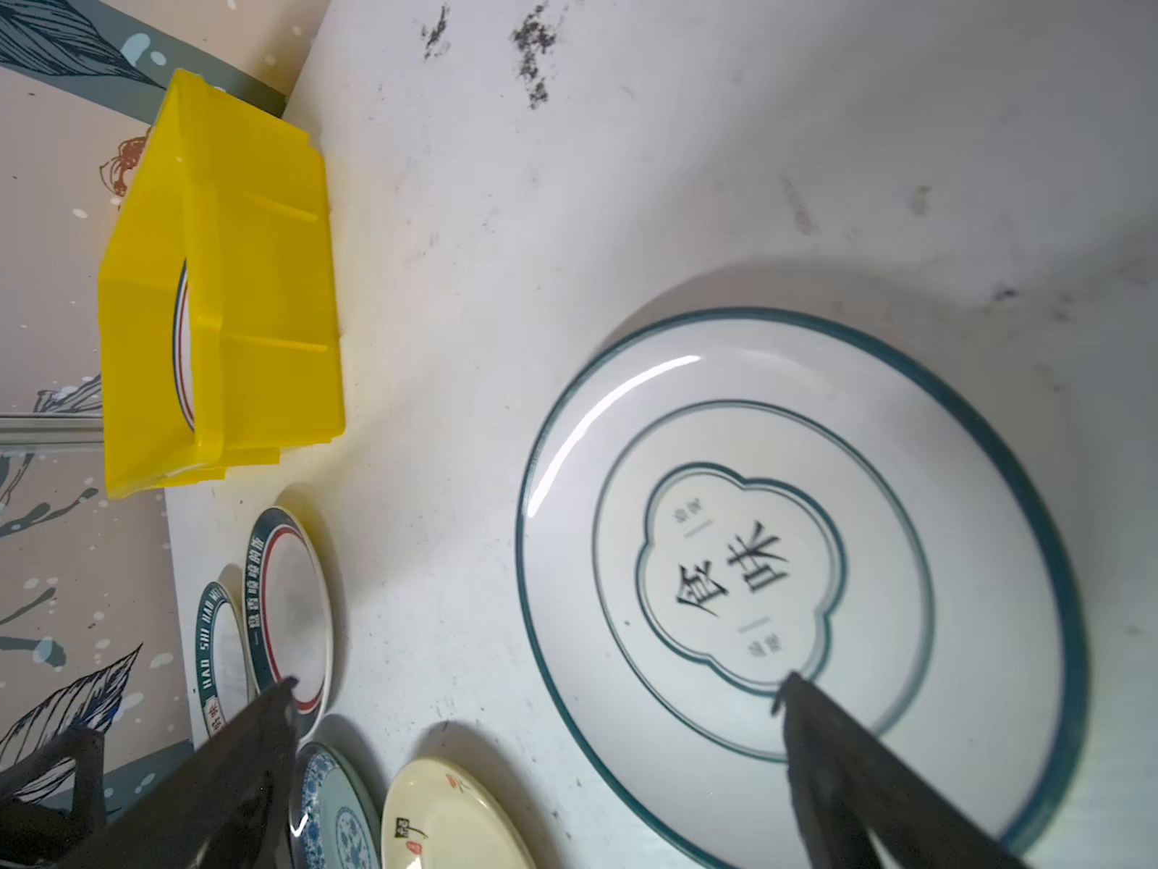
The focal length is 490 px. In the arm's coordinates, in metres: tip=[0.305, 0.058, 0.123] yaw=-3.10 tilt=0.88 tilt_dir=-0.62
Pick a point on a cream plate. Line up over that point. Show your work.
Cream plate: at (778, 508)
Spot straight below the gripper: (751, 584)
Gap right in the picture ~ 0.010 m
Gap up in the picture ~ 0.027 m
Picture right, in the arm's axes = (cos(yaw), sin(yaw)) = (cos(-3.10), sin(-3.10)) = (-0.999, -0.042)
Picture up, in the arm's axes = (-sin(yaw), cos(yaw)) = (0.042, -0.999)
Move = gap right * picture right + gap up * picture up = 0.010 * (-0.999, -0.042) + 0.027 * (0.042, -0.999) = (-0.009, -0.027) m
Target = tip + move = (0.305, 0.058) + (-0.009, -0.027) = (0.296, 0.031) m
Distance to move = sqrt((-0.009)**2 + (-0.027)**2) = 0.028 m
Lined up already (within 0.02 m)? 0.028 >= 0.02, so no
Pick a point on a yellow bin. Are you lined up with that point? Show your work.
Yellow bin: at (218, 303)
Spot straight below the gripper: (751, 584)
Gap right in the picture ~ -0.286 m
Gap up in the picture ~ 0.130 m
Picture right, in the arm's axes = (cos(yaw), sin(yaw)) = (cos(-3.10), sin(-3.10)) = (-0.999, -0.042)
Picture up, in the arm's axes = (-sin(yaw), cos(yaw)) = (0.042, -0.999)
Move = gap right * picture right + gap up * picture up = -0.286 * (-0.999, -0.042) + 0.130 * (0.042, -0.999) = (0.291, -0.118) m
Target = tip + move = (0.305, 0.058) + (0.291, -0.118) = (0.596, -0.060) m
Distance to move = sqrt(0.291**2 + (-0.118)**2) = 0.314 m
Lined up (within 0.02 m)? 0.314 >= 0.02, so no
